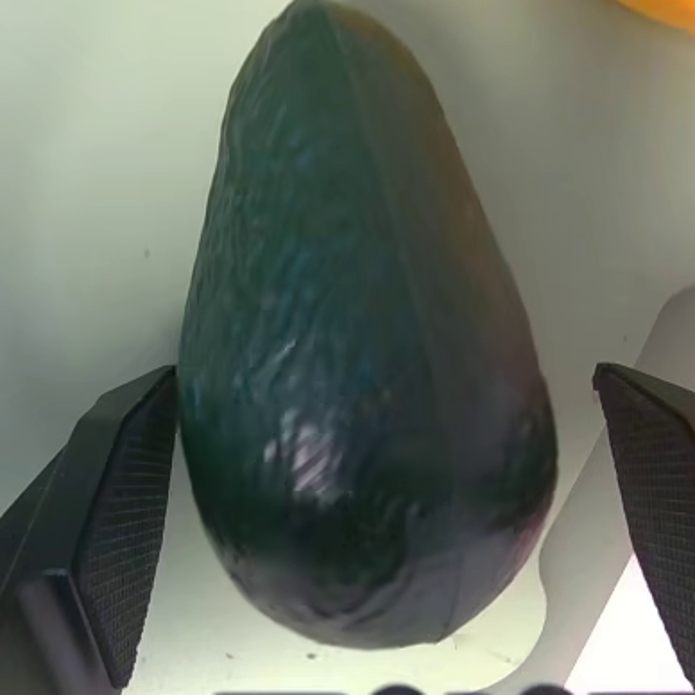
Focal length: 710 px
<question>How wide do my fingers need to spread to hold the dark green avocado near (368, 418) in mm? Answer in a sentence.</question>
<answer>The width across the dark green avocado near (368, 418) works out to 50mm.</answer>
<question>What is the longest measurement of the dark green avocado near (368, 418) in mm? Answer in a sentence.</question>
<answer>A ruler laid along the dark green avocado near (368, 418) would read about 91mm.</answer>
